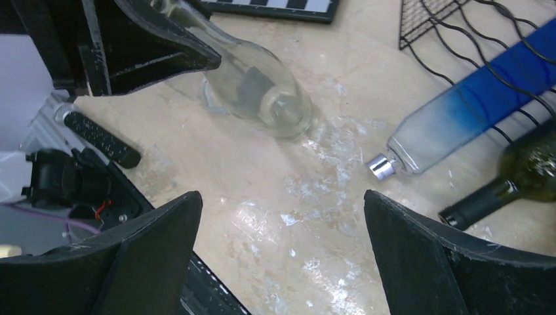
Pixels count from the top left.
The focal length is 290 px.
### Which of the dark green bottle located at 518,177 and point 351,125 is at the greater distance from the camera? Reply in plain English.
The farther one is point 351,125.

